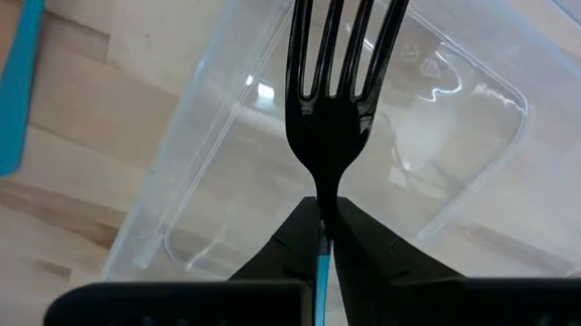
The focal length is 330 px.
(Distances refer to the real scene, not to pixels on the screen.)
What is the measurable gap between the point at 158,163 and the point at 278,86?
7.1cm

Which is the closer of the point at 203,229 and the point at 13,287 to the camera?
the point at 203,229

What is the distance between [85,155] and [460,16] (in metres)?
0.179

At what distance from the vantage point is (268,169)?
0.160 m

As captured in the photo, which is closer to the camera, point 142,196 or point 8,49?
point 8,49

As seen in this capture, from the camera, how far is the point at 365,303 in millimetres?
72

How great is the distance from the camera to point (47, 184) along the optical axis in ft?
0.563

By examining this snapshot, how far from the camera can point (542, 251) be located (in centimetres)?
17.6

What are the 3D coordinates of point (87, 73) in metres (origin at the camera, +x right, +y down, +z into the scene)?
(-0.088, -0.039, 0.144)

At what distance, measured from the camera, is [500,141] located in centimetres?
14.8

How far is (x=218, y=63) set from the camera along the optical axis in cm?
13.9

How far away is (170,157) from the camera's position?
0.161 meters

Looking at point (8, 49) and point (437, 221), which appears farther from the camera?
point (437, 221)

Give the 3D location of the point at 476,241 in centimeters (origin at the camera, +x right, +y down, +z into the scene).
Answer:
(10.2, 4.3, 17.5)

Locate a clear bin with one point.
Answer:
[384,152]

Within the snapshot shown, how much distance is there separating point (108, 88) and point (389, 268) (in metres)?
0.140

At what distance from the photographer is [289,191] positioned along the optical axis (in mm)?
165

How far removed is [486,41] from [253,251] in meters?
0.151
